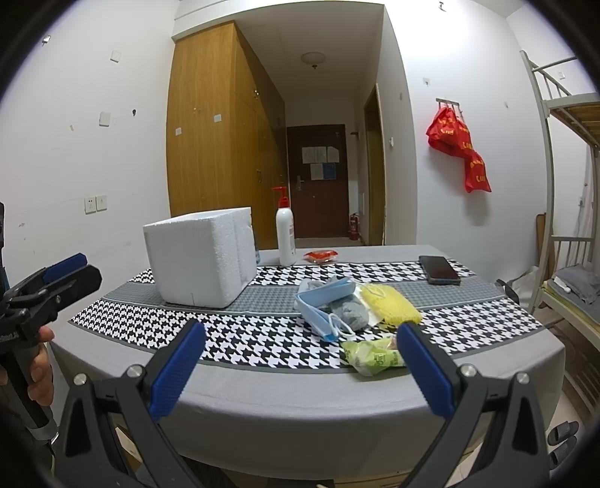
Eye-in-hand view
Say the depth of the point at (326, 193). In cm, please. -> around 395.9cm
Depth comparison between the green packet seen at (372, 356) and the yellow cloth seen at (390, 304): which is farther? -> the yellow cloth
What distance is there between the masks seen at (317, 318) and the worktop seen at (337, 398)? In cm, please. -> around 11.6cm
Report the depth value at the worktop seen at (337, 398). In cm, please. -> around 19.6cm
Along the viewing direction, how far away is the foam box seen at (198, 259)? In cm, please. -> around 36.4cm
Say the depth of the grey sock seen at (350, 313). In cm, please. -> around 30.2cm
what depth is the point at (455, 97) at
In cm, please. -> around 106.7cm
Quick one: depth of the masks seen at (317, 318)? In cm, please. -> around 29.4cm
